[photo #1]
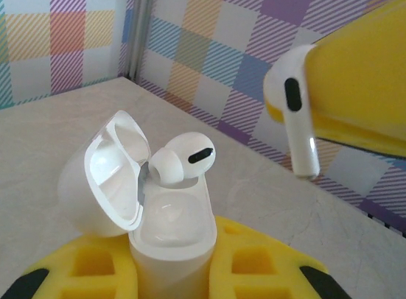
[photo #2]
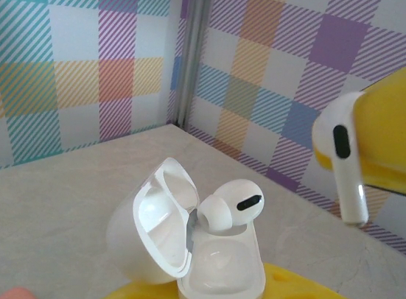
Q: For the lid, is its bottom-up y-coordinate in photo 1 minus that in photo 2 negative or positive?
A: positive
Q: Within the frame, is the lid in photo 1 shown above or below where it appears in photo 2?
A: above
